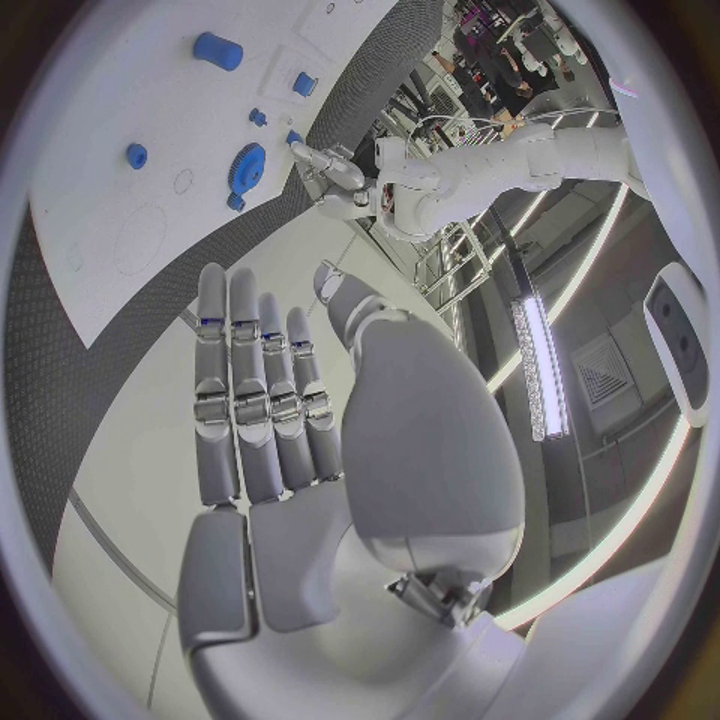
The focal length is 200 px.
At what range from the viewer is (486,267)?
1.156m

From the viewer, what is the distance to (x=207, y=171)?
0.154m

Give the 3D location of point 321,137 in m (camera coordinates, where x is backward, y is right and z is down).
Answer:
(-0.325, -0.066, -0.379)

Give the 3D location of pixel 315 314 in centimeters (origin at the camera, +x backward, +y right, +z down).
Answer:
(-119.0, -22.2, -22.4)

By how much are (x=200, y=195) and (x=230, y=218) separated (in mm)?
94

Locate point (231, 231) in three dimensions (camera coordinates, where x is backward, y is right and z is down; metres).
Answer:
(-0.295, -0.216, -0.185)

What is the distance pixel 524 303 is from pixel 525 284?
0.195 feet

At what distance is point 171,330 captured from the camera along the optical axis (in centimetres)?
63.0

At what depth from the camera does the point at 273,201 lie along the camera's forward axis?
363 mm

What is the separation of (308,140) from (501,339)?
267.8 centimetres

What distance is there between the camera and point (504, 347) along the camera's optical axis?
81.28 inches

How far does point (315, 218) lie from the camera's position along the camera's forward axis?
1.191 m

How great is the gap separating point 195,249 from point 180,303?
89 millimetres

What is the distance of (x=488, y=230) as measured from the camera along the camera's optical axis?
2829 mm

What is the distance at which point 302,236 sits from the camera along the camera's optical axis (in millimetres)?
1163

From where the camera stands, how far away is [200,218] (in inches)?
7.59
